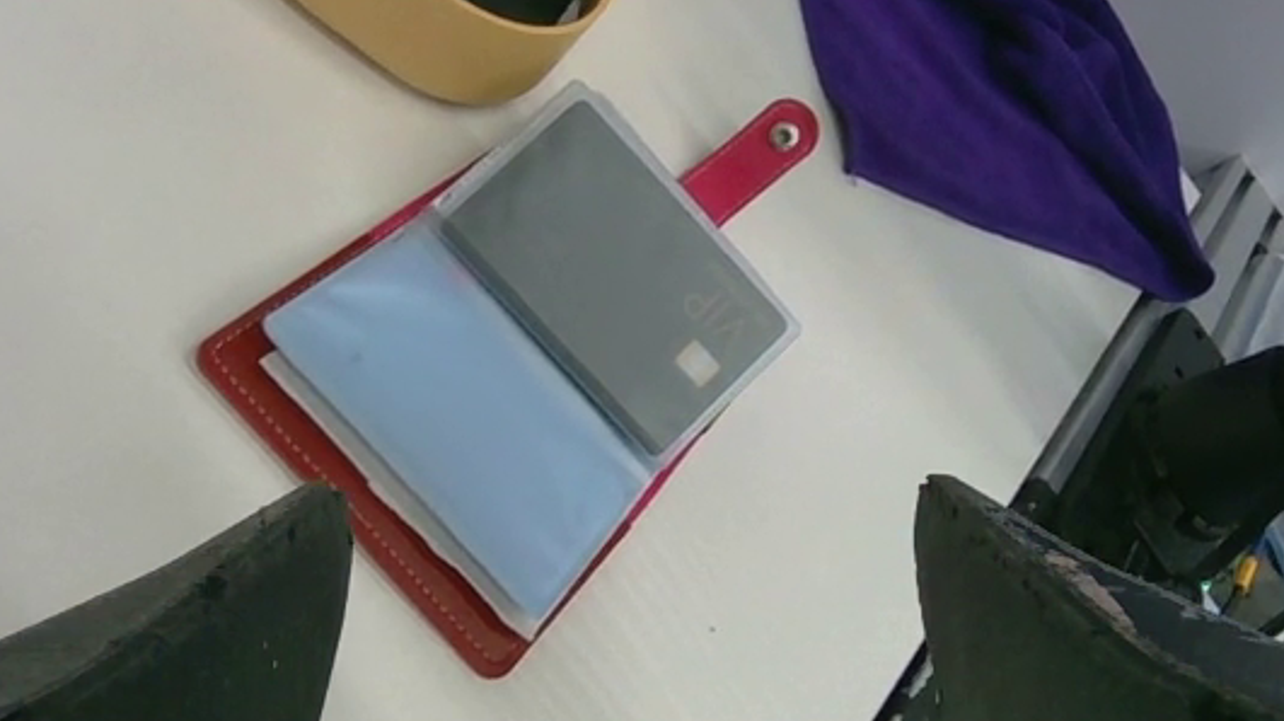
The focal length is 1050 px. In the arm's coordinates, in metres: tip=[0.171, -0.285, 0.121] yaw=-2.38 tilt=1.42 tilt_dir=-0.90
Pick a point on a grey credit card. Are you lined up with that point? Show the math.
Grey credit card: at (579, 238)
Going straight down, the gripper lands at: (362, 668)
Offset right in the image ≈ 0.038 m
Offset up in the image ≈ 0.116 m
Image right, in the arm's axes = (cos(yaw), sin(yaw)) = (cos(-2.38), sin(-2.38)) = (-0.724, -0.690)
Image up, in the arm's axes = (-sin(yaw), cos(yaw)) = (0.690, -0.724)
Move = offset right * image right + offset up * image up = 0.038 * (-0.724, -0.690) + 0.116 * (0.690, -0.724) = (0.053, -0.110) m
New position = tip + move = (0.171, -0.285) + (0.053, -0.110) = (0.224, -0.395) m
Distance to move = sqrt(0.053^2 + (-0.110)^2) = 0.122 m
Lined up (within 0.02 m)? 0.122 >= 0.02, so no
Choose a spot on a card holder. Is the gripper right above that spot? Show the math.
Card holder: at (779, 139)
Going straight down, the gripper lands at: (362, 668)
Offset right in the image ≈ 0.108 m
Offset up in the image ≈ 0.182 m
Image right, in the arm's axes = (cos(yaw), sin(yaw)) = (cos(-2.38), sin(-2.38)) = (-0.724, -0.690)
Image up, in the arm's axes = (-sin(yaw), cos(yaw)) = (0.690, -0.724)
Move = offset right * image right + offset up * image up = 0.108 * (-0.724, -0.690) + 0.182 * (0.690, -0.724) = (0.047, -0.206) m
New position = tip + move = (0.171, -0.285) + (0.047, -0.206) = (0.218, -0.491) m
Distance to move = sqrt(0.047^2 + (-0.206)^2) = 0.211 m
Lined up (within 0.02 m)? 0.211 >= 0.02, so no
